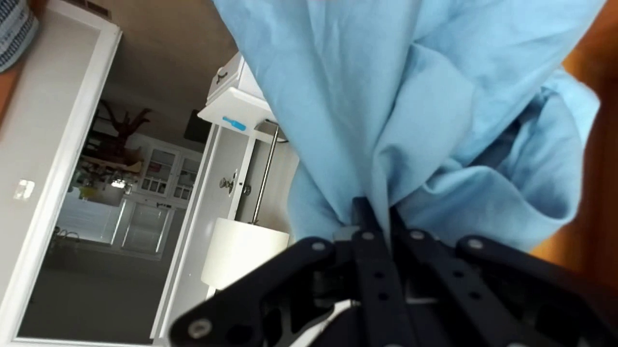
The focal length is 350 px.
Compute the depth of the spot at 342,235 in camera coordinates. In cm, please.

13.5

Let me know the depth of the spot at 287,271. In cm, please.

10.5

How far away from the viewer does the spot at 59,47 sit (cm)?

206.6

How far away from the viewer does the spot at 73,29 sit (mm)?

2103

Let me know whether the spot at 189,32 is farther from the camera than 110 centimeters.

Yes

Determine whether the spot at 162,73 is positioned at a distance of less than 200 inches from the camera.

Yes

